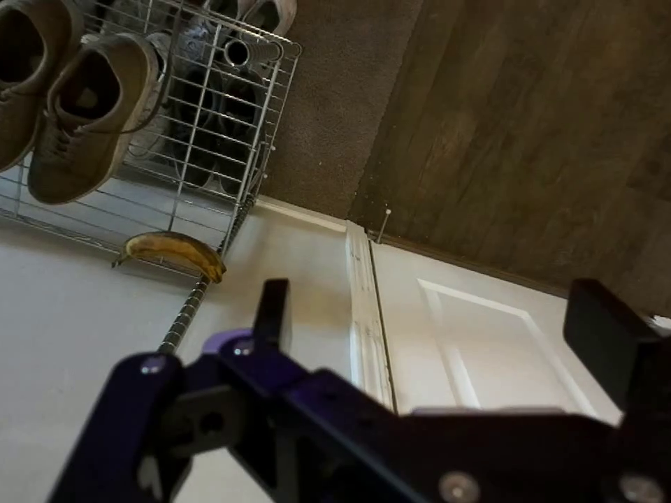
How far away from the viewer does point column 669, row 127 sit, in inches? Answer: 57.5
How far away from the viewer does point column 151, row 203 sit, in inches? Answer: 46.8
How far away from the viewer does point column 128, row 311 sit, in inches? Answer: 30.6
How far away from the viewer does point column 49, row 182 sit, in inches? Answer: 30.7
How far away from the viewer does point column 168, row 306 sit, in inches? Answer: 32.5
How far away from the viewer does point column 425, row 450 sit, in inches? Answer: 3.0
